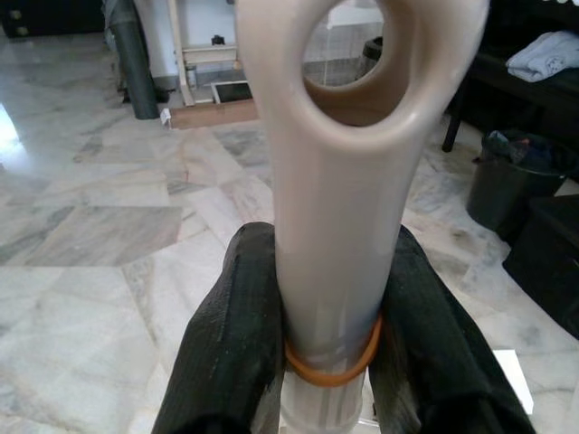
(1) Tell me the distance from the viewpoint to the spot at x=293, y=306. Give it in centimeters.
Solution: I'd estimate 6.5cm.
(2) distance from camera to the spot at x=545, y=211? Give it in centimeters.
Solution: It's about 98.4cm away.
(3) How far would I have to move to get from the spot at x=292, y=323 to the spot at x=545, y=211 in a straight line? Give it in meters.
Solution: It's about 1.141m.
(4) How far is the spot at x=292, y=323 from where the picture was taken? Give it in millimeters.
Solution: Approximately 68mm.
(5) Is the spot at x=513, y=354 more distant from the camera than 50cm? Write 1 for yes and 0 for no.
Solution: 1
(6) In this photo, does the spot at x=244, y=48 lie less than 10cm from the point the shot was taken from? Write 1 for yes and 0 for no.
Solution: 1
